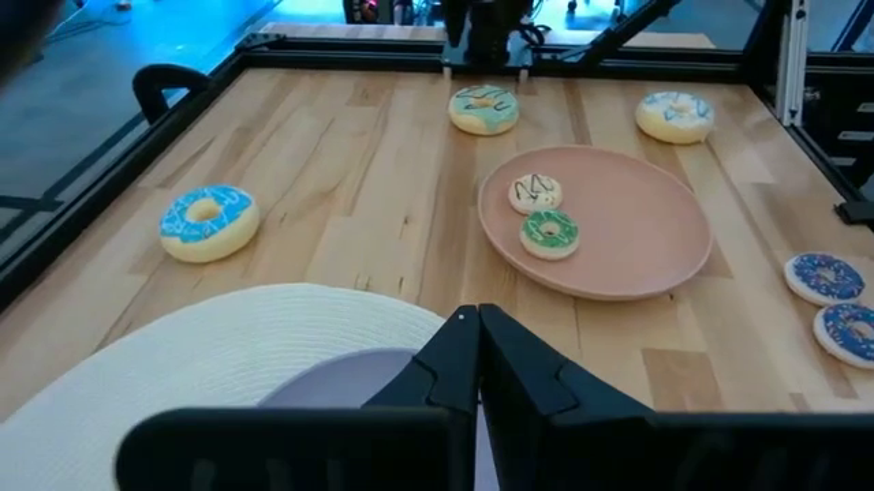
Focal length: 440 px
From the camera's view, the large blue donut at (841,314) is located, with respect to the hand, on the right.
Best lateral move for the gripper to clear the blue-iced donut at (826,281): left.
